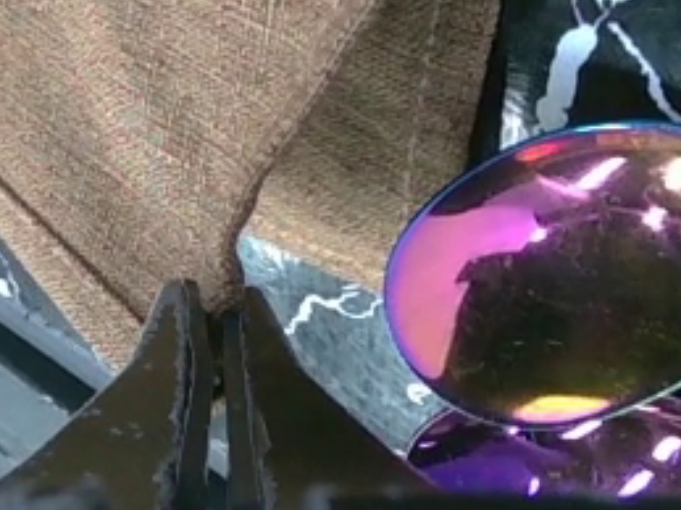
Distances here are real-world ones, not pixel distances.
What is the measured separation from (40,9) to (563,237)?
10.9cm

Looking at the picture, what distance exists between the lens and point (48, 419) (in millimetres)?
91

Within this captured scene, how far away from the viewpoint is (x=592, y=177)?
12.9 cm

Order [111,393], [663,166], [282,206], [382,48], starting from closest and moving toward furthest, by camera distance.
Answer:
[111,393]
[663,166]
[382,48]
[282,206]

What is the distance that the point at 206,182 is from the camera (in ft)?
0.598

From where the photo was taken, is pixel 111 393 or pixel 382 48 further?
pixel 382 48

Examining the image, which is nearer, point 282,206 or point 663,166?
point 663,166

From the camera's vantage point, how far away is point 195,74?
0.562ft

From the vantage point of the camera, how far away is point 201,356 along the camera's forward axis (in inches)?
4.66

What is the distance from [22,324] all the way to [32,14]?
143 mm

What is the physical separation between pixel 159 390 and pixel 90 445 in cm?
1.5

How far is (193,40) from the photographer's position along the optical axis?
0.548ft

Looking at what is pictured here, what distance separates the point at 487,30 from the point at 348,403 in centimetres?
6.1

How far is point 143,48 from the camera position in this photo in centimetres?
17.5

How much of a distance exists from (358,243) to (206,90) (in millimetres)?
37

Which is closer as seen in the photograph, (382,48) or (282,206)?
(382,48)

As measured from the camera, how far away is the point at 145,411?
9.4cm

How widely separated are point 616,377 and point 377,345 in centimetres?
6.8

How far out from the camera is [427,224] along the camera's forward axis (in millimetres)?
141

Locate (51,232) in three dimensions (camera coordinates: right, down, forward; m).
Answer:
(-0.065, -0.005, 0.227)

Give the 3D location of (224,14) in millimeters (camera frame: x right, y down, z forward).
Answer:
(-18, -38, 160)

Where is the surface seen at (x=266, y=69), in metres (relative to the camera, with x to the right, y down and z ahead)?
(-0.012, -0.029, 0.161)

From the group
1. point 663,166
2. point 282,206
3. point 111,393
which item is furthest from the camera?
point 282,206
